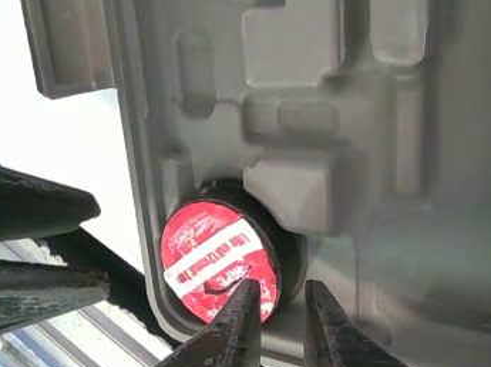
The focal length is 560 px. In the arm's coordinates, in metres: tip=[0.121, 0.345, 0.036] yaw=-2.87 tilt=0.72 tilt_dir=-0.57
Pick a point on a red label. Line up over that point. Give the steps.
Red label: pixel (212, 248)
Spot straight below the gripper: (318, 258)
Gap right in the image ~ -0.028 m
Gap up in the image ~ 0.003 m
Image right, in the arm's axes = (cos(yaw), sin(yaw)) = (cos(-2.87), sin(-2.87)) = (-0.963, -0.268)
Image up, in the arm's axes = (-sin(yaw), cos(yaw)) = (0.268, -0.963)
Move = gap right * image right + gap up * image up = -0.028 * (-0.963, -0.268) + 0.003 * (0.268, -0.963) = (0.028, 0.005) m
Goal = tip + move = (0.121, 0.345) + (0.028, 0.005) = (0.149, 0.350) m
Distance to move = sqrt(0.028**2 + 0.005**2) = 0.028 m
Lined up before the move (within 0.02 m)? 0.028 >= 0.02, so no
